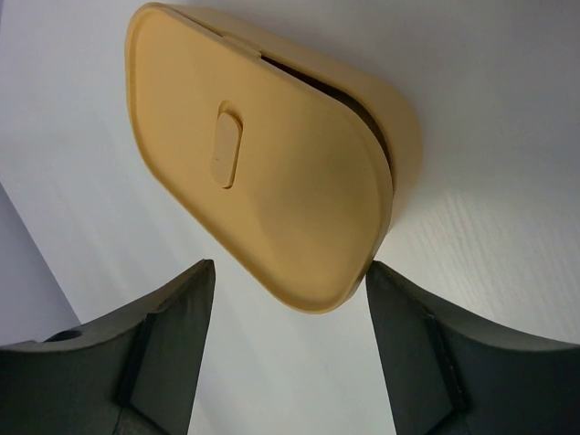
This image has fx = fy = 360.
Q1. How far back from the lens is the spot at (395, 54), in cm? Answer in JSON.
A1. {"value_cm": 16.7}

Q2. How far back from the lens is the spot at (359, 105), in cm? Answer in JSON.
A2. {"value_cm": 14.8}

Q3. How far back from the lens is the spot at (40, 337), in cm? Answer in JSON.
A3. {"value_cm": 71.1}

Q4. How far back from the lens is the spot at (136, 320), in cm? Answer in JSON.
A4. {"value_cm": 8.4}

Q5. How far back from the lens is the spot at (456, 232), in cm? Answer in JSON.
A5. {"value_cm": 18.0}

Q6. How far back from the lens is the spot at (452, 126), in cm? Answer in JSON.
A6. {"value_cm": 16.3}

